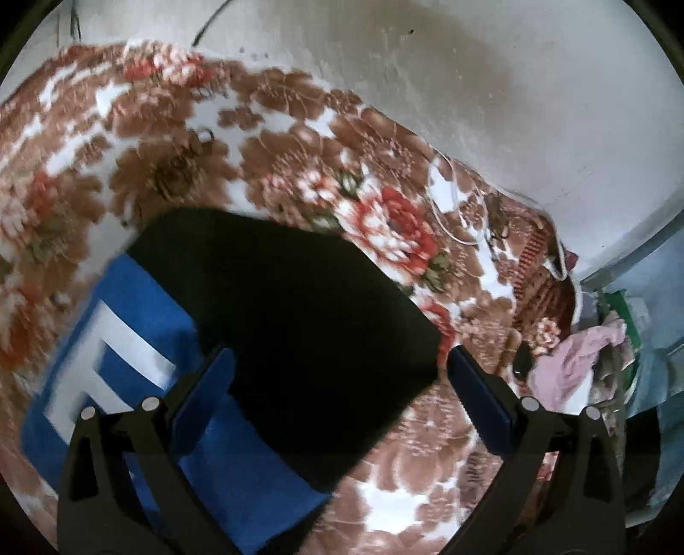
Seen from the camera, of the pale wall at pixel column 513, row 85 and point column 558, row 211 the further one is point column 558, row 211.
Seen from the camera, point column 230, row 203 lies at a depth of 33 cm.
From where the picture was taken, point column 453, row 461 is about 30 cm away.
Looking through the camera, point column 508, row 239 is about 52 cm away.
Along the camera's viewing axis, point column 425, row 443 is 30 cm out.
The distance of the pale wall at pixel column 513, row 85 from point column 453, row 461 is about 68 cm.
